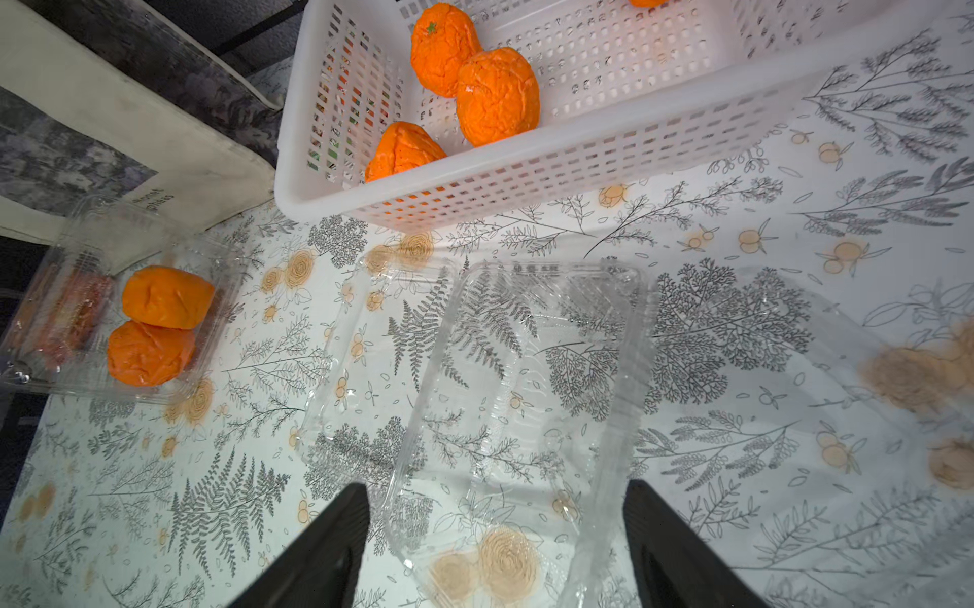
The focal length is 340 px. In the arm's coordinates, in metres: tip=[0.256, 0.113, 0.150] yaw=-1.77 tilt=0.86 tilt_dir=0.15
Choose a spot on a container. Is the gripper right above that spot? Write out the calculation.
Container: at (512, 463)
Going straight down, the gripper lands at: (574, 462)
Offset right in the image ≈ -0.042 m
Offset up in the image ≈ -0.002 m
Image right, in the arm's axes = (cos(yaw), sin(yaw)) = (cos(-1.77), sin(-1.77)) = (-0.198, -0.980)
Image up, in the arm's axes = (-sin(yaw), cos(yaw)) = (0.980, -0.198)
Move = offset right · image right + offset up · image up = -0.042 · (-0.198, -0.980) + (-0.002) · (0.980, -0.198) = (0.006, 0.042) m
Goal = tip + move = (0.256, 0.113) + (0.006, 0.042) = (0.262, 0.155) m
Length of the move = √(0.006² + 0.042²) = 0.042 m
Lined up (within 0.02 m)? 0.042 ≥ 0.02, so no
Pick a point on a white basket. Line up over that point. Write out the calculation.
White basket: at (614, 53)
Going straight down, the gripper lands at: (574, 462)
Offset right in the image ≈ 0.055 m
Offset up in the image ≈ 0.299 m
Image right, in the arm's axes = (cos(yaw), sin(yaw)) = (cos(-1.77), sin(-1.77)) = (-0.198, -0.980)
Image up, in the arm's axes = (-sin(yaw), cos(yaw)) = (0.980, -0.198)
Move = offset right · image right + offset up · image up = 0.055 · (-0.198, -0.980) + 0.299 · (0.980, -0.198) = (0.282, -0.113) m
Goal = tip + move = (0.256, 0.113) + (0.282, -0.113) = (0.538, 0.000) m
Length of the move = √(0.282² + (-0.113)²) = 0.304 m
Lined up before the move (within 0.02 m)? 0.304 ≥ 0.02, so no
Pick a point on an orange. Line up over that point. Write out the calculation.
Orange: at (498, 106)
Going straight down, the gripper lands at: (574, 462)
Offset right in the image ≈ -0.029 m
Offset up in the image ≈ 0.226 m
Image right, in the arm's axes = (cos(yaw), sin(yaw)) = (cos(-1.77), sin(-1.77)) = (-0.198, -0.980)
Image up, in the arm's axes = (-sin(yaw), cos(yaw)) = (0.980, -0.198)
Move = offset right · image right + offset up · image up = -0.029 · (-0.198, -0.980) + 0.226 · (0.980, -0.198) = (0.227, -0.016) m
Goal = tip + move = (0.256, 0.113) + (0.227, -0.016) = (0.483, 0.097) m
Length of the move = √(0.227² + (-0.016)²) = 0.228 m
Lined up before the move (within 0.02 m)? 0.228 ≥ 0.02, so no
